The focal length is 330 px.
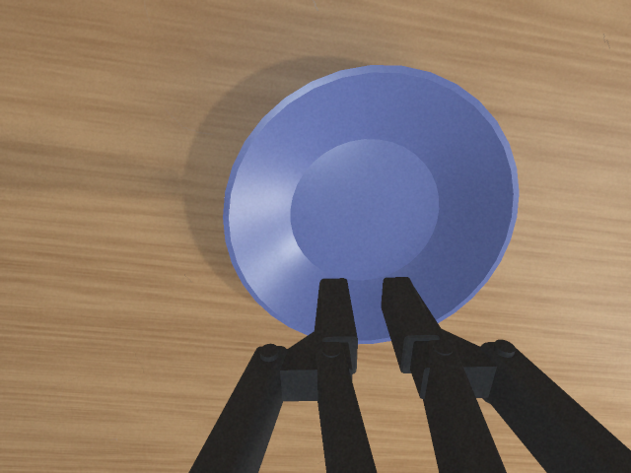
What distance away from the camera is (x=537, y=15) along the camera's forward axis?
16.5 centimetres

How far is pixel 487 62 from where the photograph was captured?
173 millimetres

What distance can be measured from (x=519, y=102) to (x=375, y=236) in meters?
0.106

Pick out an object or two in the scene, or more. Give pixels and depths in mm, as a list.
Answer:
- plate (371,196): 195 mm

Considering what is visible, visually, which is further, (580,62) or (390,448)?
(390,448)

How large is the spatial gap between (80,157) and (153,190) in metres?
0.040

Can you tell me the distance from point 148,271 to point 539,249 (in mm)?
253

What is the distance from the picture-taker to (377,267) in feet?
0.701

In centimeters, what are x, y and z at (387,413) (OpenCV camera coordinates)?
(5.9, 14.5, 27.4)

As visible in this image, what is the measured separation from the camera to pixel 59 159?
182mm

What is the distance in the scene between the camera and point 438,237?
20.5cm

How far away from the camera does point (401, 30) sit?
6.50 inches

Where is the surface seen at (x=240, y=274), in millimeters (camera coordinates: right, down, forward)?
(-42, 21, 188)

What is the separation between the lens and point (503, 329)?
24.4 centimetres

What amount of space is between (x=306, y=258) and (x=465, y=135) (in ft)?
0.367

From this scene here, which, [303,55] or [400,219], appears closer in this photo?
[303,55]

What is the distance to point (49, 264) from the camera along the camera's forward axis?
20.7cm

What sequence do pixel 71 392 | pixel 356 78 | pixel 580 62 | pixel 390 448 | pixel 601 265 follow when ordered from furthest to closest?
1. pixel 390 448
2. pixel 71 392
3. pixel 601 265
4. pixel 580 62
5. pixel 356 78
